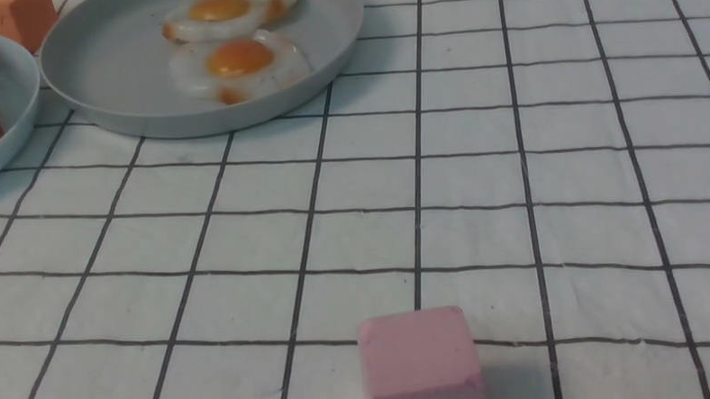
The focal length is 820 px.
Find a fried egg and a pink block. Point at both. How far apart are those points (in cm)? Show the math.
Fried egg: at (230, 72), depth ≈ 45.4 cm
Pink block: at (417, 349), depth ≈ 25.6 cm
Gap in the image plane ≈ 15.8 cm
Depth gap = 45.4 - 25.6 = 19.8 cm
Distance = sqrt(gap in the image plane^2 + depth gap^2) = sqrt(15.8^2 + 19.8^2) = 25.3 cm
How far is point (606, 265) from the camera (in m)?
0.321
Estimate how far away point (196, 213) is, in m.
0.382
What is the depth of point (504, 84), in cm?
42.6
